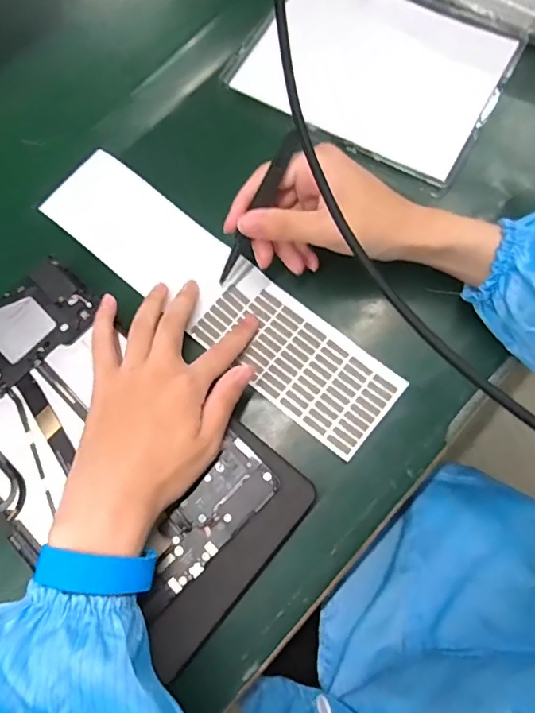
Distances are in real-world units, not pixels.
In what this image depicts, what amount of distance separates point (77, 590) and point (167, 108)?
375mm

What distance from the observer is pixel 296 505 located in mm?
315

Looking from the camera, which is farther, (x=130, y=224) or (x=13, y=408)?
(x=130, y=224)

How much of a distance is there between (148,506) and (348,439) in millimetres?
144

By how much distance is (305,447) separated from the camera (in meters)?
0.345

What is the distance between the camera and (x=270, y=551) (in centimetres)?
30.5

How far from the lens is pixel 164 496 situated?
0.283m

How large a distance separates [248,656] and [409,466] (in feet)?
0.535

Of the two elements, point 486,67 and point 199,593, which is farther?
point 486,67

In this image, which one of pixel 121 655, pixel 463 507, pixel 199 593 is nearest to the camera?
pixel 121 655

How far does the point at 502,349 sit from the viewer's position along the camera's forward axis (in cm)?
35.2

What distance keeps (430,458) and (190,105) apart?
34.4 cm

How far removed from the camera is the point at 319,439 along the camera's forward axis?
0.344 meters

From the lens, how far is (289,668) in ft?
1.478

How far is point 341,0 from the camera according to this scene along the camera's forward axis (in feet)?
1.466

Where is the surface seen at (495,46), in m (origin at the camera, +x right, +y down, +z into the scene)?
(0.194, -0.264, 0.417)

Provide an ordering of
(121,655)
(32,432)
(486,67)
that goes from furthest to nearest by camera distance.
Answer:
1. (486,67)
2. (32,432)
3. (121,655)

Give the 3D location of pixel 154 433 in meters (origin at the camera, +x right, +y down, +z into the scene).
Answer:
(-0.067, 0.046, 0.287)

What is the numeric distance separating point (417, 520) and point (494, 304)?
0.250 meters

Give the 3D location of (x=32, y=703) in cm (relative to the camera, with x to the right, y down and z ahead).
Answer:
(-11.0, 16.3, 22.7)

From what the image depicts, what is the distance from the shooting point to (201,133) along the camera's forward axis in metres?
0.407

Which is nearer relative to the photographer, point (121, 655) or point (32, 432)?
point (121, 655)

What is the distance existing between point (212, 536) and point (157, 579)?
0.043 meters
